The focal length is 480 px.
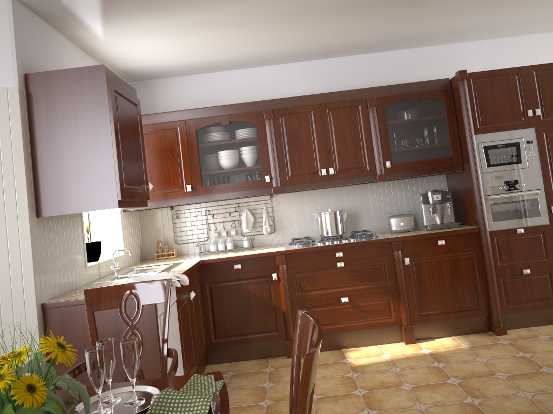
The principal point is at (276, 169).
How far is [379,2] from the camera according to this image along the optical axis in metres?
3.22

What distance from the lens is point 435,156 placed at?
3869 millimetres

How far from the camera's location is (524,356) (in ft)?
10.2

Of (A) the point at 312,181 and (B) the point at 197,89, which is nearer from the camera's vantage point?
(A) the point at 312,181

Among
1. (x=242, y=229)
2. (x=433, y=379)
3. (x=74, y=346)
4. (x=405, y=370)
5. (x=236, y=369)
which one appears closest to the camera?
(x=74, y=346)

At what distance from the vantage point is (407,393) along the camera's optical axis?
276 centimetres

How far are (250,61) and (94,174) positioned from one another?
207 centimetres

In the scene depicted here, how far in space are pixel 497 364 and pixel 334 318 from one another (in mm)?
1156

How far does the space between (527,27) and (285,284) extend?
3.05 metres

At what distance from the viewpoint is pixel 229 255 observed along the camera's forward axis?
379 cm

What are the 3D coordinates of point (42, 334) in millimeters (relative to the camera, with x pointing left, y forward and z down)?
(1196, 2445, 850)

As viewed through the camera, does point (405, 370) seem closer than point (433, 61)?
Yes

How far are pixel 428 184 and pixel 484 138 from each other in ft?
2.36

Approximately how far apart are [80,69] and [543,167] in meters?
3.39

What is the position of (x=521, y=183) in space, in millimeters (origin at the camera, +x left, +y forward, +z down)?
(-1914, 3731, 111)

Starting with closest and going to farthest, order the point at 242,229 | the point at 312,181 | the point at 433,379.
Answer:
1. the point at 433,379
2. the point at 312,181
3. the point at 242,229

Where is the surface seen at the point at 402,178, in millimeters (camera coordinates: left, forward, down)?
(-1022, 3871, 75)

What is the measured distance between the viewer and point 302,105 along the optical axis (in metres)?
3.92

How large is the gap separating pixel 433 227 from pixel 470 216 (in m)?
0.32

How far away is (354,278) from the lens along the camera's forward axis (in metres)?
3.69

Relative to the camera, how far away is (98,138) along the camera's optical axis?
2544 mm

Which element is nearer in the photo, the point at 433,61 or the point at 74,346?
the point at 74,346

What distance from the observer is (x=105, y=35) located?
3.23 meters
